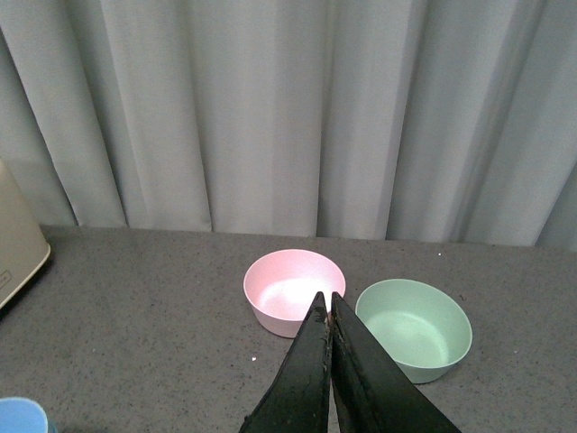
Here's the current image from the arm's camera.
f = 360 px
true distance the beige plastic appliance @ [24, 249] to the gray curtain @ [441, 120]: 58.4 centimetres
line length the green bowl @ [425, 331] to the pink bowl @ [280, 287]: 18.3 centimetres
